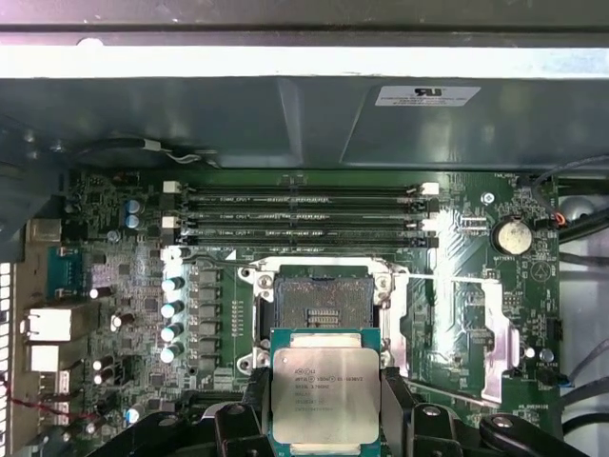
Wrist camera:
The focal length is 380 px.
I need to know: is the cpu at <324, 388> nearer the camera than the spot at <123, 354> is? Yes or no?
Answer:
Yes.
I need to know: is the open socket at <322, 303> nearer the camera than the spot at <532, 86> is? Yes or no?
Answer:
No.
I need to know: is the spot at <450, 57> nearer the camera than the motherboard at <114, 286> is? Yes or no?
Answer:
Yes.
